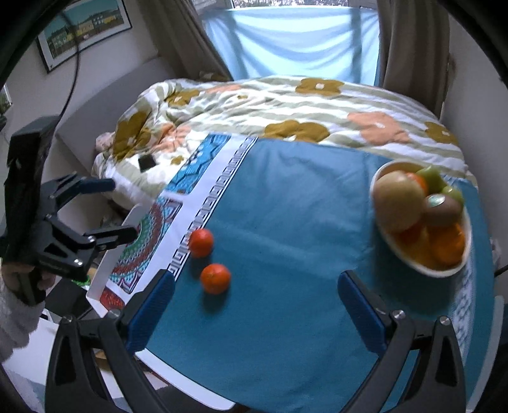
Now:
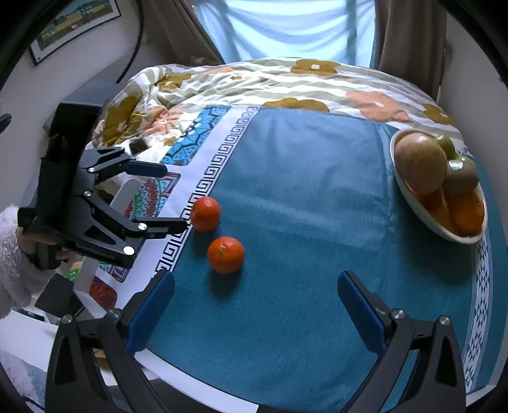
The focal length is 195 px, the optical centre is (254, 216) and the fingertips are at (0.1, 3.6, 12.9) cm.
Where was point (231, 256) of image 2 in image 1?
[220, 279]
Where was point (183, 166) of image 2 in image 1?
[185, 195]
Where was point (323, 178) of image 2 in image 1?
[307, 212]
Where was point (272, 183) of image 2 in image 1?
[260, 218]
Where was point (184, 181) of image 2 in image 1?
[186, 210]
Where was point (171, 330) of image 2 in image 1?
[167, 336]
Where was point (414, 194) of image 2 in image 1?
[387, 231]
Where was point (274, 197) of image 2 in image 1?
[260, 230]
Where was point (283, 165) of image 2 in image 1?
[272, 200]
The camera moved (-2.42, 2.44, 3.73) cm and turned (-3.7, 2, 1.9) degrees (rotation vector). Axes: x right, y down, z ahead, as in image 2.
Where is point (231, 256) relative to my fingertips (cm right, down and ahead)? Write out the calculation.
In image 1: (220, 279)
Lens distortion: too large to triangulate
Depth by eye ≈ 17.6 cm
Right of the camera = (x - centre x) × depth / focal length = (231 - 254) × 17.6 / 195 = -2.1 cm
Down from the camera = (y - centre y) × depth / focal length = (256 - 216) × 17.6 / 195 = 3.6 cm
Offset = (right, down, depth) - fingertips = (-2.1, 3.6, 17.6) - (0.1, 3.6, 12.9) = (-2.2, 0.0, 4.7) cm
Would the fingertips close on that exact spot? no
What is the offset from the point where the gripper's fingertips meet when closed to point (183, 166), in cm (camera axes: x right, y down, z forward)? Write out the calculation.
In image 1: (185, 195)
Lens distortion: too large to triangulate
Depth by eye ≈ 29.0 cm
Right of the camera ≈ -11.4 cm
Down from the camera ≈ -8.0 cm
Offset = (right, down, depth) - fingertips = (-11.4, -8.0, 29.0) - (0.1, 3.6, 12.9) = (-11.5, -11.6, 16.1) cm
Would the fingertips close on that exact spot? no
